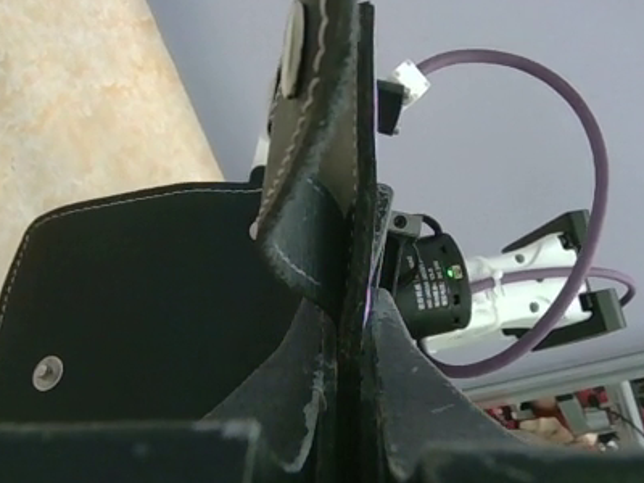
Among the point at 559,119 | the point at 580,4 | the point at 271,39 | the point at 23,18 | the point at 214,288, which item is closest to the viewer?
the point at 214,288

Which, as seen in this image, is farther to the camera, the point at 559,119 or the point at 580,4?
the point at 559,119

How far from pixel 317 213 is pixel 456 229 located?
83.7cm

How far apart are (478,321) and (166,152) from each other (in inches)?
18.86

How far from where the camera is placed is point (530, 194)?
879mm

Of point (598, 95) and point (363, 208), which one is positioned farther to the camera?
point (598, 95)

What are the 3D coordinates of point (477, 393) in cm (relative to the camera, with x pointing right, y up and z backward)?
(22.3, -21.6, -99.3)

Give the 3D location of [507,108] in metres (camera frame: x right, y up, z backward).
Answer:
(0.233, 0.166, -0.851)

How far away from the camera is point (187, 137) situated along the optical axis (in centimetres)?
86.5

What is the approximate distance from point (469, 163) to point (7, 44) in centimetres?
54.6

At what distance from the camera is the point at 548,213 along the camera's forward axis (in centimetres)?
88.2

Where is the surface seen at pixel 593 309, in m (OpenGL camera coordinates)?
(0.194, -0.049, -0.490)

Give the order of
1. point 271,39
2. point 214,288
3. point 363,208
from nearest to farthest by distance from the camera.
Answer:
point 363,208
point 214,288
point 271,39

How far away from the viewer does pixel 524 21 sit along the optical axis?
2.660 ft

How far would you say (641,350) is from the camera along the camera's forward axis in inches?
35.81

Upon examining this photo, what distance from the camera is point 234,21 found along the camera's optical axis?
2.988ft

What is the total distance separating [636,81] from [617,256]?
22.3 centimetres

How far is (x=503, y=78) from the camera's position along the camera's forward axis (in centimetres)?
84.0

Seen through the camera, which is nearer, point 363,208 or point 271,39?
point 363,208

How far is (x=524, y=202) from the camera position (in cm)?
88.6

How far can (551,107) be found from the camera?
83.5 centimetres

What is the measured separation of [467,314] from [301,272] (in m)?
0.291
